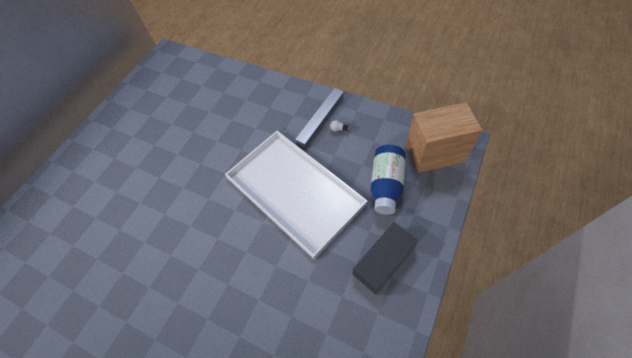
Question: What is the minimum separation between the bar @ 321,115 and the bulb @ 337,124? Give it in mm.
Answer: 15

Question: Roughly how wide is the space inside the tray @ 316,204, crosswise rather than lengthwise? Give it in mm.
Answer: 115

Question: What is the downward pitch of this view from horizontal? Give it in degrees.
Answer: 60

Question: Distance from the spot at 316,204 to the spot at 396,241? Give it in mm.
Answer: 139

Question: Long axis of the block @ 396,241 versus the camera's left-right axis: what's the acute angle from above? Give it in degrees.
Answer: 47

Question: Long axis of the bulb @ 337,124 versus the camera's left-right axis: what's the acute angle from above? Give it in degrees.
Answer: 16

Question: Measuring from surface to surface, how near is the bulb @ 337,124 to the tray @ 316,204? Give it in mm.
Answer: 68

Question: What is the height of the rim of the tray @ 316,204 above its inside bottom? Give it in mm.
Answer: 12

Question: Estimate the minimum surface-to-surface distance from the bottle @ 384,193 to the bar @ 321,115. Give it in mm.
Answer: 114

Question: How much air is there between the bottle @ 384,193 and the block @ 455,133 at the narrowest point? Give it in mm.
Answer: 14

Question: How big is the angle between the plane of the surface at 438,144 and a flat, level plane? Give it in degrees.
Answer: 90

